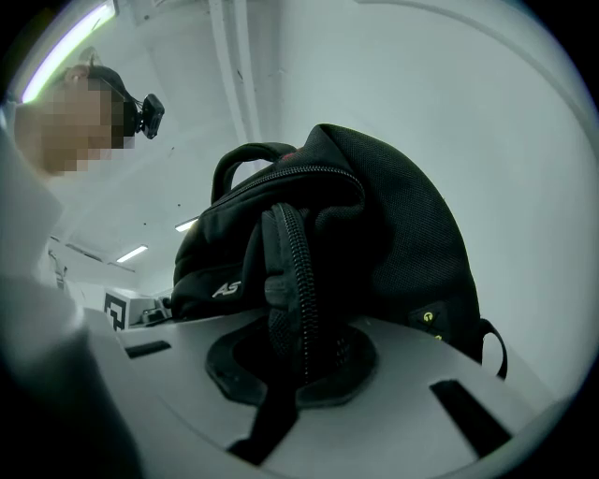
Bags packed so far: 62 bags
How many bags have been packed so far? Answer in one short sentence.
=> So far, 62 bags have been packed.
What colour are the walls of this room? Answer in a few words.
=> White or pale grey.
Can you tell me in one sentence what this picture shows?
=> A fisheye view shows a black backpack on a pale surface in a white room, with a person wearing a head-mounted device at the left.
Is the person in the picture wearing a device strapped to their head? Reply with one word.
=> Yes
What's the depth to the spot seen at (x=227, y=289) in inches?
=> roughly 4.4 inches
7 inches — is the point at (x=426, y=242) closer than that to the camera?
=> yep
